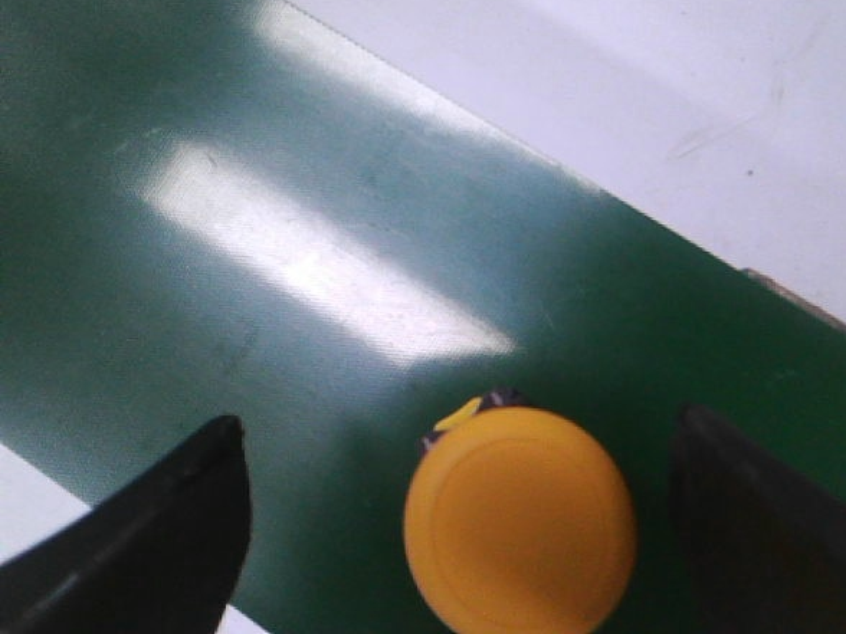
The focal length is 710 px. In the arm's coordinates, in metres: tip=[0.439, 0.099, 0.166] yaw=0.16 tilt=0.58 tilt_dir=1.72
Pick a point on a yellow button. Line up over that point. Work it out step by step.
Yellow button: at (520, 522)
Where the gripper would land: (474, 466)
Gap right in the image: about 0.007 m
Gap up in the image: about -0.008 m
Image right, in the arm's axes = (cos(yaw), sin(yaw)) = (cos(0.16), sin(0.16)) = (0.987, 0.159)
Image up, in the arm's axes = (-sin(yaw), cos(yaw)) = (-0.159, 0.987)
Move = gap right * image right + gap up * image up = 0.007 * (0.987, 0.159) + (-0.008) * (-0.159, 0.987) = (0.008, -0.007) m
Target = tip + move = (0.439, 0.099) + (0.008, -0.007) = (0.447, 0.092) m
Length of the move = sqrt(0.008^2 + (-0.007)^2) = 0.011 m
Lined up to begin with (within 0.02 m)? 0.011 < 0.02, so yes
